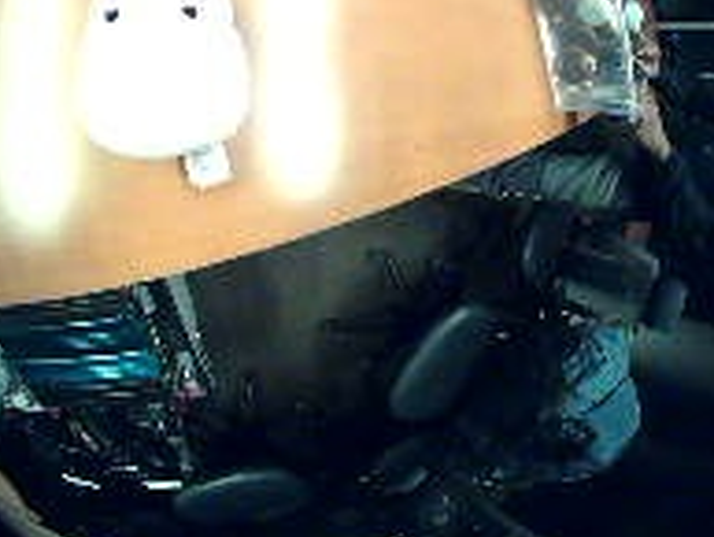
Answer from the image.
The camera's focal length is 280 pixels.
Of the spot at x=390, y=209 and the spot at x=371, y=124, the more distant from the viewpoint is the spot at x=390, y=209.
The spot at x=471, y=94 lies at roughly 321 mm from the camera.
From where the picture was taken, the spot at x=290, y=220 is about 270 mm away.
